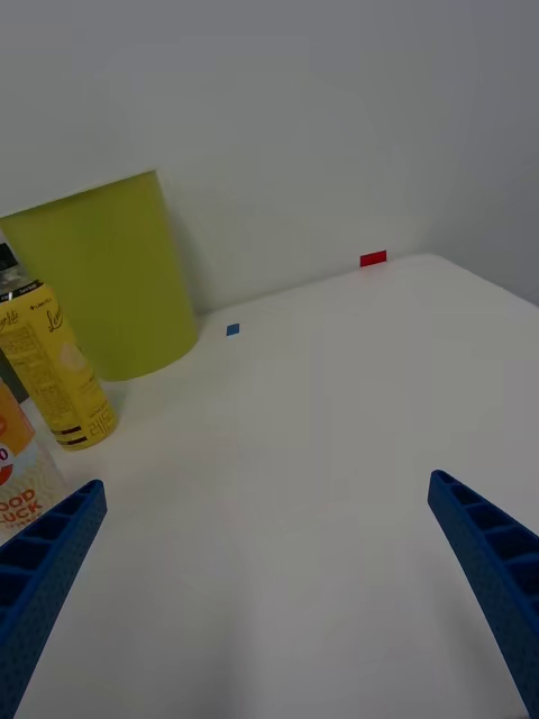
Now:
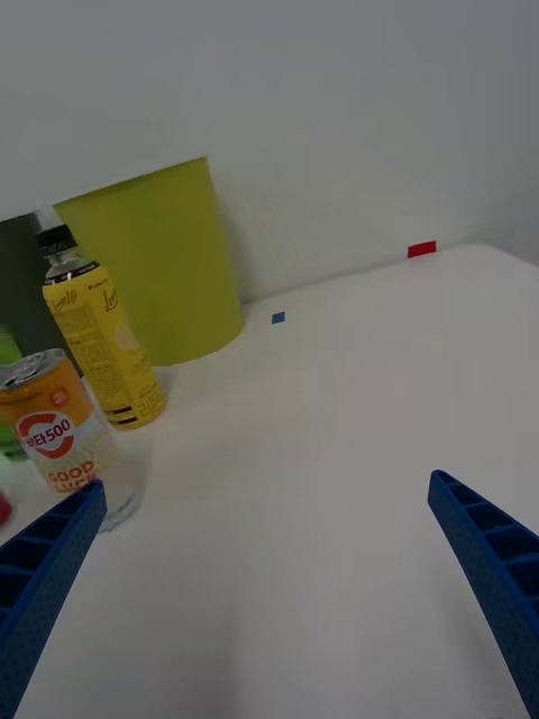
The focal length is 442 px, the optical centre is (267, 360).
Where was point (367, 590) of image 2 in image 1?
[308, 609]
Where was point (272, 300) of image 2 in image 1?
[227, 311]
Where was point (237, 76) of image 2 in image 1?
[185, 90]
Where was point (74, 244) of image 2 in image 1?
[15, 263]
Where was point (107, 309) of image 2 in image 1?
[51, 329]
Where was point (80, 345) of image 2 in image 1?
[24, 366]
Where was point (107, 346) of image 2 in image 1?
[52, 366]
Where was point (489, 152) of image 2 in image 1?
[433, 166]
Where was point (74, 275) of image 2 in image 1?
[15, 295]
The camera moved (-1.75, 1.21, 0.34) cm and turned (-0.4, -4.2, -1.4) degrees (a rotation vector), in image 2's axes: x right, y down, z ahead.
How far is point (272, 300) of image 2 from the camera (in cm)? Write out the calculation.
In image 1: (227, 311)
Lens distortion: small
With the camera's turn undone = (227, 311) rotated by (0.4, 4.2, 1.4) degrees = (261, 308)
Disparity in x = 261 - 272 = -11 px
Pixels from centre = 261 - 267 = -6 px
Depth = (focal length * move right - pixels from centre * move ahead) / disparity = (442 * (-1.75) - (-6) * 0.34) / (-11) = (-773.5 - (-2.04)) / (-11) = -771.46 / (-11) = 70.1 cm
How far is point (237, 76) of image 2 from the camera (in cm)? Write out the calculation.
In image 1: (185, 90)
Lens distortion: small
With the camera's turn undone = (185, 90) rotated by (0.4, 4.2, 1.4) degrees = (224, 87)
Disparity in x = 224 - 237 = -13 px
Pixels from centre = 224 - 267 = -43 px
Depth = (focal length * move right - pixels from centre * move ahead) / disparity = (442 * (-1.75) - (-43) * 0.34) / (-13) = (-773.5 - (-14.62)) / (-13) = -758.88 / (-13) = 58.4 cm
